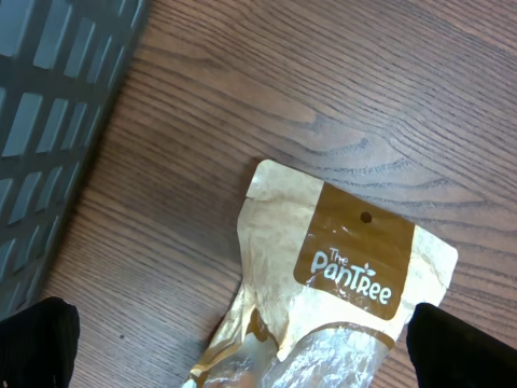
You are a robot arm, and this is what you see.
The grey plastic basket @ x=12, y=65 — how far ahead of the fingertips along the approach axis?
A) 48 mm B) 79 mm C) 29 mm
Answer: A) 48 mm
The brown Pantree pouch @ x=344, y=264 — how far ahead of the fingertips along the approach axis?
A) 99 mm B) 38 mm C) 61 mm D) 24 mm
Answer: A) 99 mm
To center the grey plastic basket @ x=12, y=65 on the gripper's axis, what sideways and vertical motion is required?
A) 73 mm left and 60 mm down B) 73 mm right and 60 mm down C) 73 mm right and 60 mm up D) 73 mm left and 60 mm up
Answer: D) 73 mm left and 60 mm up
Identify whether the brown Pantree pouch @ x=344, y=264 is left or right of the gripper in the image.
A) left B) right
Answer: B) right
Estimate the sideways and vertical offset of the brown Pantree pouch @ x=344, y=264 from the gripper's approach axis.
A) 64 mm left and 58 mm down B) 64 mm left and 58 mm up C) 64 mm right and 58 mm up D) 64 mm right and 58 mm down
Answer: D) 64 mm right and 58 mm down
